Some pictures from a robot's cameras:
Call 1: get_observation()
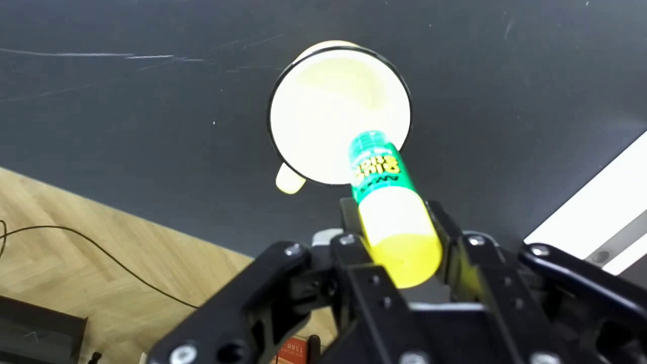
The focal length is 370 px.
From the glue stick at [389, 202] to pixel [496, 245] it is 4.5 cm.
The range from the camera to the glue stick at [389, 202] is 15.6 cm.
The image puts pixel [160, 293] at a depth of 139.5 cm.
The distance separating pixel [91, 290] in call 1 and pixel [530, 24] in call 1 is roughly 158.7 cm.
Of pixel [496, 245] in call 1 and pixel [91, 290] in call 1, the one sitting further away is pixel [91, 290] in call 1.
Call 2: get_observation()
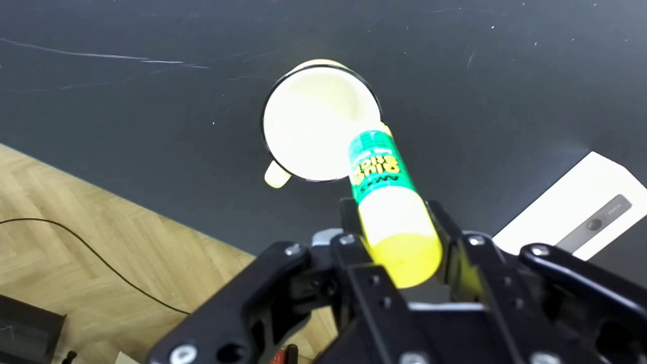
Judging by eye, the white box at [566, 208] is 39.3 cm from the camera.
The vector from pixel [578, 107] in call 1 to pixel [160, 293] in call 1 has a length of 144.0 cm.
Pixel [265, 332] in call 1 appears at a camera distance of 9.9 cm.
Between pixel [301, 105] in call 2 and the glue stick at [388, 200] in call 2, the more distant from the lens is pixel [301, 105] in call 2.
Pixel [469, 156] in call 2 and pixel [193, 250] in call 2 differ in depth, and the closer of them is pixel [469, 156] in call 2.
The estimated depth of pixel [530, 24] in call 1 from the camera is 30.0 cm.
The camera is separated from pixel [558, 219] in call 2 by 39.6 cm.
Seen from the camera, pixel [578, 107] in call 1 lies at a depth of 33.2 cm.
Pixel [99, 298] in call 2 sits 140.9 cm from the camera.
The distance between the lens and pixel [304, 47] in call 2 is 34.8 cm.
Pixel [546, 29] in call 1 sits 30.2 cm from the camera.
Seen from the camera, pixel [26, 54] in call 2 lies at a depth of 34.7 cm.
